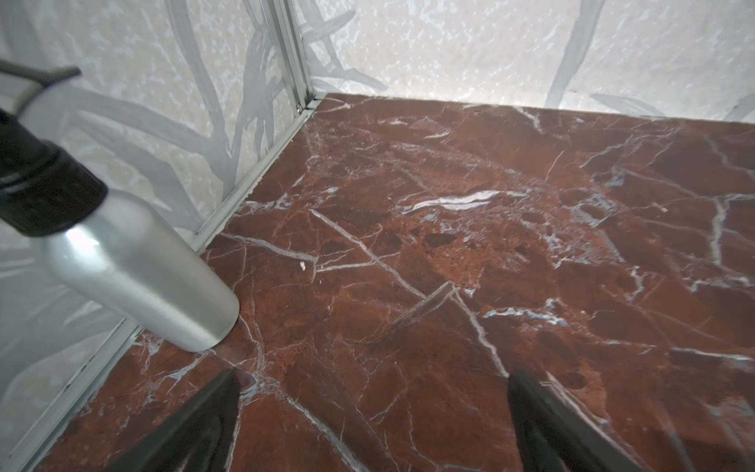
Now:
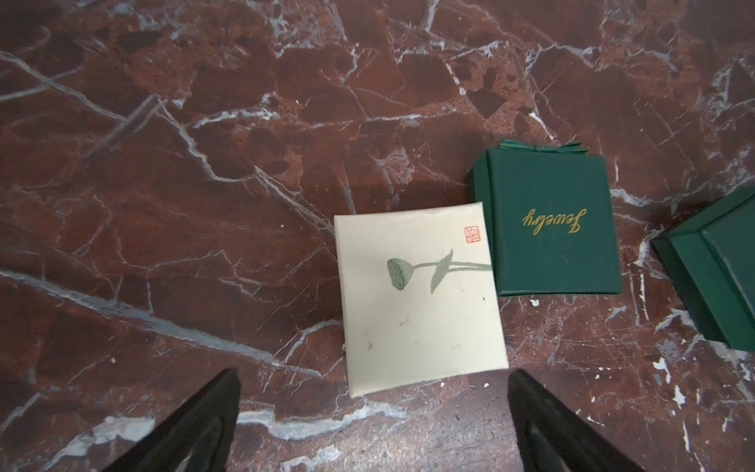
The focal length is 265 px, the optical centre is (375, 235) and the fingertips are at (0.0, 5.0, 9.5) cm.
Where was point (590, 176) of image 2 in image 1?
out of view
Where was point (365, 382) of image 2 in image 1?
out of view
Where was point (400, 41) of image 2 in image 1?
[686, 270]
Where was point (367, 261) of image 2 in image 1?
out of view
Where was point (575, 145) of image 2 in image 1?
out of view
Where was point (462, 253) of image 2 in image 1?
out of view
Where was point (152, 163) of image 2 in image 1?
[446, 342]
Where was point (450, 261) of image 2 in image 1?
out of view
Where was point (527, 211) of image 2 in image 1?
out of view
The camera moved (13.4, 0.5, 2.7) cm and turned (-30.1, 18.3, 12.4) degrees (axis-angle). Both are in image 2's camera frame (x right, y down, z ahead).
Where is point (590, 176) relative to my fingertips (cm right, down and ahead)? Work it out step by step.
Match in image 1: out of view, so can't triangulate
Estimated depth ≈ 17.1 cm
Right of the camera ≈ 13.9 cm
Down from the camera ≈ -3.6 cm
From the fingertips = (right, down, depth) - fingertips = (13.9, -3.6, 17.1) - (0.0, 5.0, 9.5) = (13.9, -8.6, 7.6) cm
Between the fingers? no
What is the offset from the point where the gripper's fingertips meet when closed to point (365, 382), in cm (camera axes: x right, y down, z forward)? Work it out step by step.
Match in image 1: out of view, so can't triangulate
Estimated depth ≈ 13.3 cm
Right of the camera ≈ -0.5 cm
Down from the camera ≈ 6.9 cm
From the fingertips = (right, down, depth) - fingertips = (-0.5, 6.9, 13.3) - (0.0, 5.0, 9.5) = (-0.5, 1.9, 3.8) cm
Between the fingers? no
